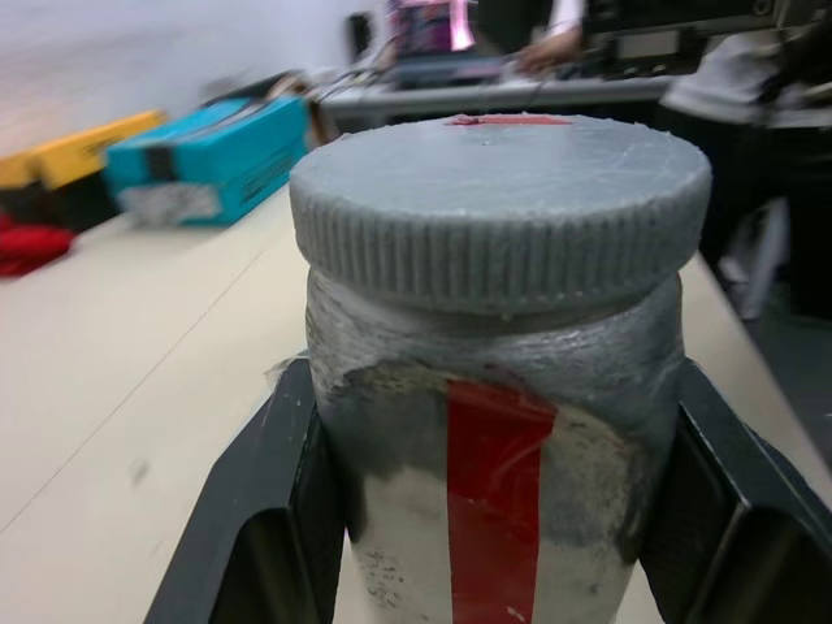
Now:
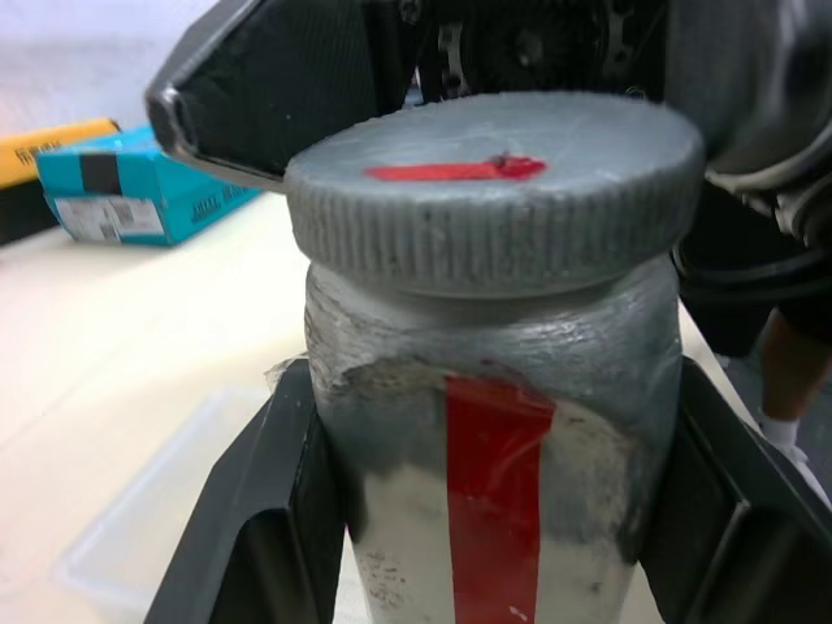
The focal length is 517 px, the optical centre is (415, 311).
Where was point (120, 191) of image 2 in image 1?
[181, 178]
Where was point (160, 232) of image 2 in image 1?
[217, 212]
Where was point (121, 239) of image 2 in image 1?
[182, 222]
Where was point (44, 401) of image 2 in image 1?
[141, 358]
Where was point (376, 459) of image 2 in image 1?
on the gripper
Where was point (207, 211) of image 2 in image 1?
[257, 191]
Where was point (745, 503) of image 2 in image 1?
on the gripper
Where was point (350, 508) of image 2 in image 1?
on the gripper
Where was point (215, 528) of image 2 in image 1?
on the gripper
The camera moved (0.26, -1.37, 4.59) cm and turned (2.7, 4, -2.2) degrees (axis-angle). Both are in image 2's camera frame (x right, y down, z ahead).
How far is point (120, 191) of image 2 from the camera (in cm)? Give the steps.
Match in image 1: (181, 178)
Lens distortion: small
With the camera's turn undone = (181, 178) rotated by (-2.7, -4, 2.2) degrees = (144, 190)
Disparity in x = 144 − 120 = 24 px
Pixels from centre = 144 − 415 = -271 px
Depth = (focal length × move right − pixels from centre × move ahead) / disparity = (517 × 0.26 − (-271) × 4.59) / 24 = (134.42 − (-1243.89)) / 24 = 1378.31 / 24 = 57.4 cm
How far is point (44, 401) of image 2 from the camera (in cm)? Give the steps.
Match in image 1: (141, 358)
Lens distortion: small
With the camera's turn undone = (141, 358) rotated by (-2.7, -4, 2.2) degrees = (89, 373)
Disparity in x = 89 − 44 = 45 px
Pixels from centre = 89 − 415 = -326 px
Depth = (focal length × move right − pixels from centre × move ahead) / disparity = (517 × 0.26 − (-326) × 4.59) / 45 = (134.42 − (-1496.34)) / 45 = 1630.76 / 45 = 36.2 cm
